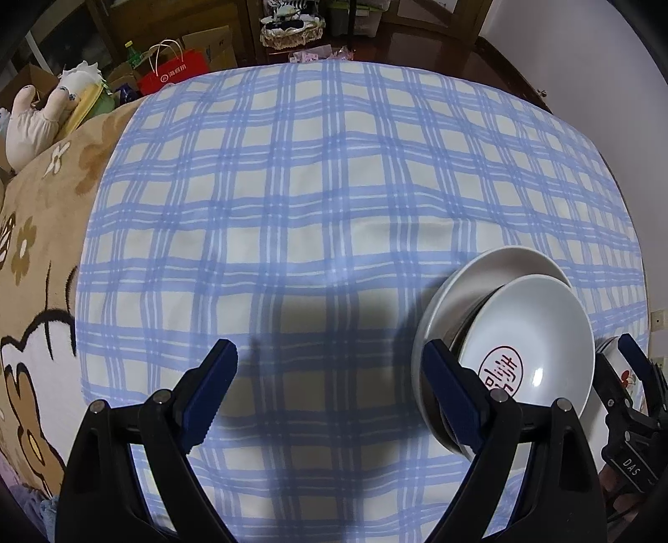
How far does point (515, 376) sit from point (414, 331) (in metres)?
0.08

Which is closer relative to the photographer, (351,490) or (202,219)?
(351,490)

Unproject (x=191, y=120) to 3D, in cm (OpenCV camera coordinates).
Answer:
(-15.5, -16.8, 21.9)

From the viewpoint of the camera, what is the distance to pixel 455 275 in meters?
0.12

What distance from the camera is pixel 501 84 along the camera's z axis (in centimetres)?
100.5

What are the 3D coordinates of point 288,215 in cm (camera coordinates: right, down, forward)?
(-3.3, -4.4, 19.6)

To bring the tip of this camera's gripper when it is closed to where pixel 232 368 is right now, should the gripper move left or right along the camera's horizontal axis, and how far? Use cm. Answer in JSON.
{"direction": "left", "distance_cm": 4.2}

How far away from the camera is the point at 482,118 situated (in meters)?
0.23

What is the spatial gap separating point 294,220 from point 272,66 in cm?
23.0

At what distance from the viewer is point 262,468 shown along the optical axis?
0.14 metres

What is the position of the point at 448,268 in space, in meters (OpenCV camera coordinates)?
(0.088, -0.003, 0.179)

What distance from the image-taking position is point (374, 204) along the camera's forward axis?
0.19 m

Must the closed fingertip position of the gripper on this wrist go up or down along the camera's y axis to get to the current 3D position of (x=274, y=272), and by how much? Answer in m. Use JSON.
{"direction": "up", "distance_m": 0.034}

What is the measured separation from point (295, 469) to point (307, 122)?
291 mm

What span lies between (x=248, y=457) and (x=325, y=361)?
0.312ft

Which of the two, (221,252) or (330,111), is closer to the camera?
(221,252)

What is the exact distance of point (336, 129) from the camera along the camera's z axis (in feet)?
0.68

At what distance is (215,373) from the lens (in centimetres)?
8.5

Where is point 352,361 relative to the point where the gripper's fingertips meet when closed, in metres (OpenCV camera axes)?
(0.015, 0.024, 0.032)

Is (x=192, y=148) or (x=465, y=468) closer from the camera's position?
(x=465, y=468)

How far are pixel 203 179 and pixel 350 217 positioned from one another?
0.14 m

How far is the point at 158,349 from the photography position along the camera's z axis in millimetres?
156

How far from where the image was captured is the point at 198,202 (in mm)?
198

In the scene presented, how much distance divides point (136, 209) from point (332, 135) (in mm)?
195

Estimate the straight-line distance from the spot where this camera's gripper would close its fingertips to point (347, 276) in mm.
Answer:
58
